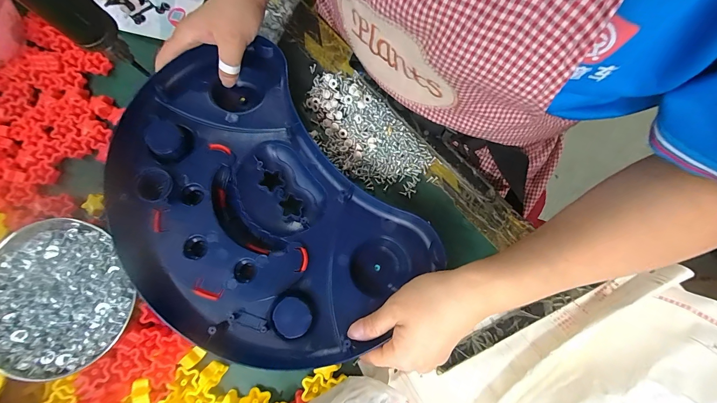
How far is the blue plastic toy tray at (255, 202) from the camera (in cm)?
29.3
